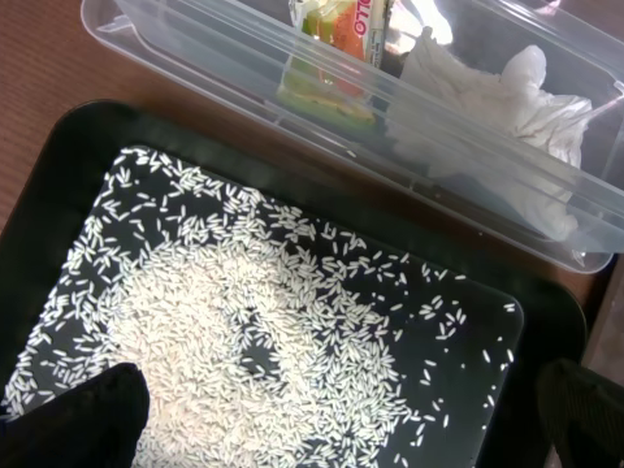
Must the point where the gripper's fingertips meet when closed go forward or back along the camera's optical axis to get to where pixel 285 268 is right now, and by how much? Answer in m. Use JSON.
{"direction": "forward", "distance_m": 0.137}

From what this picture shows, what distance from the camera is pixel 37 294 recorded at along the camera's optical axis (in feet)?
0.738

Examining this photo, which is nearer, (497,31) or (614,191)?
(614,191)

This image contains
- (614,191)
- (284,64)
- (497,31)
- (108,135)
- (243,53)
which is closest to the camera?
(614,191)

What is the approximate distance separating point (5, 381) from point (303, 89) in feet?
0.709

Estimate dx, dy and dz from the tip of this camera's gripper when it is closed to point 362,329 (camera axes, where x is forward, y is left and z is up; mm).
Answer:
(135, -23, -18)

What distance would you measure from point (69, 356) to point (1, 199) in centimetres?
9.2

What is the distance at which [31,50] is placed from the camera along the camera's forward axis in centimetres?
24.3

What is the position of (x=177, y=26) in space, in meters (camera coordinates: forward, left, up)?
(0.205, 0.064, 0.099)

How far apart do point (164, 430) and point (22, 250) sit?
0.114 m

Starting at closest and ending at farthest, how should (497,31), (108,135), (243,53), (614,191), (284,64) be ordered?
1. (614,191)
2. (284,64)
3. (243,53)
4. (108,135)
5. (497,31)

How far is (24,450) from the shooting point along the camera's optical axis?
0.207 ft

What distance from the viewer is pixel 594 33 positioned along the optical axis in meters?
0.245

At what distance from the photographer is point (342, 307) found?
231 mm

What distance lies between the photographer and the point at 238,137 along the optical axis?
24.0 centimetres

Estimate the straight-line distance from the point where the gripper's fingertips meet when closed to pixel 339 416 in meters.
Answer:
0.147

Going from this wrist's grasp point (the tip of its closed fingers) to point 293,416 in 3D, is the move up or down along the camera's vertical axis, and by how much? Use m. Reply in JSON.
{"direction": "down", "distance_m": 0.063}

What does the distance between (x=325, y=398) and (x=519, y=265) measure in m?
0.124

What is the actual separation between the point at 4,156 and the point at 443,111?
0.764 feet

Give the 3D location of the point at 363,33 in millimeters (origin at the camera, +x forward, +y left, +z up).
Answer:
(219, -27, 105)

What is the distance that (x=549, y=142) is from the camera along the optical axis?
0.208 meters

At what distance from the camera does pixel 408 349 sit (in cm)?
23.0

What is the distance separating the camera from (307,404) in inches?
8.89

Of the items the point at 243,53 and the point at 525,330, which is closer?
the point at 243,53

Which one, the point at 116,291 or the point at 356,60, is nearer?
the point at 356,60

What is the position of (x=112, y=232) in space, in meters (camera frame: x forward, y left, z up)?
(0.233, 0.106, 0.001)
